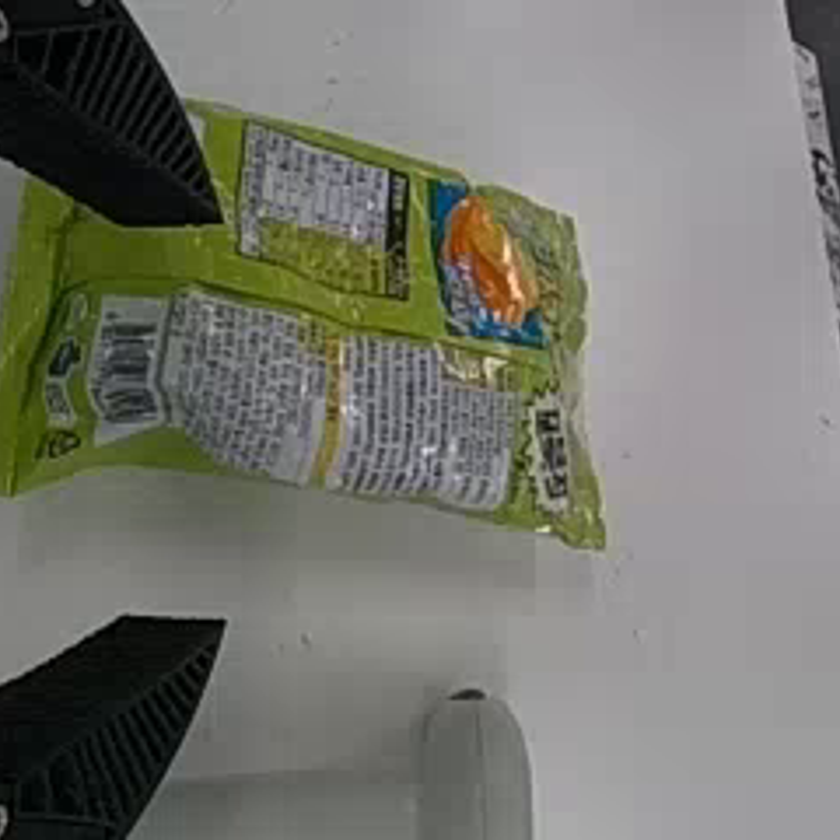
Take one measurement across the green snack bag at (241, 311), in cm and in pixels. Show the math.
Physical size: about 22.7 cm
Endpoints: (7, 290), (582, 342)
Size in the image = sqrt((582 - 7)^2 + (342 - 290)^2) = 577 px
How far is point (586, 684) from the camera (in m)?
0.344
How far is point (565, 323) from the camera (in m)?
0.346
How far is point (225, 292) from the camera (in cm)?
24.6
